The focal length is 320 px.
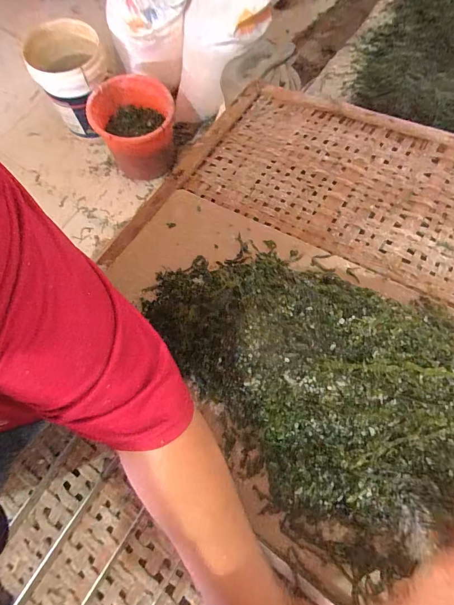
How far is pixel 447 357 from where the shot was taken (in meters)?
0.313

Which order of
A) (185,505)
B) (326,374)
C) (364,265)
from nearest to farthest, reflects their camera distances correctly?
(185,505) → (326,374) → (364,265)

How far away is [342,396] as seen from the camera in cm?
33.8

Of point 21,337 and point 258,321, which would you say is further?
point 258,321

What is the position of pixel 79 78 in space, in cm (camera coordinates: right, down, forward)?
(-53.1, -80.8, 116.3)

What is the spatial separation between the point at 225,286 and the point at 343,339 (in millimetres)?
164

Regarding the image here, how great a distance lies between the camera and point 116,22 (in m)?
1.195

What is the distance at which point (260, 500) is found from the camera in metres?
0.361

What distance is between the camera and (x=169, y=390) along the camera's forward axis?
0.276m

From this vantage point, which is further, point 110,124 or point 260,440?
point 110,124

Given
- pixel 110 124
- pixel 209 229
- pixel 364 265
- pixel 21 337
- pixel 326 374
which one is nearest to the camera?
pixel 21 337

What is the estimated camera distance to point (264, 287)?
1.397 ft

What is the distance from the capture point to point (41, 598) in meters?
0.367

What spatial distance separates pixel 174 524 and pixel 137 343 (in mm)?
162

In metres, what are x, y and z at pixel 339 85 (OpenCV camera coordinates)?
(0.248, -0.480, 0.714)

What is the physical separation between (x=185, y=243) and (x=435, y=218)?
386 millimetres

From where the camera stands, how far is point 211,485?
280mm

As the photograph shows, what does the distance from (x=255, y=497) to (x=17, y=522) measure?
299 millimetres

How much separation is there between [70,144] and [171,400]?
161.3 centimetres

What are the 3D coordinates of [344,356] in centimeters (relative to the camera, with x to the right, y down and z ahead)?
(12.1, 5.6, 33.5)

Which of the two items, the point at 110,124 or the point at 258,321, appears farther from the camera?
the point at 110,124

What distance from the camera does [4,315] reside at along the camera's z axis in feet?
0.596

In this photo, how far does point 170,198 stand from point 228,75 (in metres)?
0.926
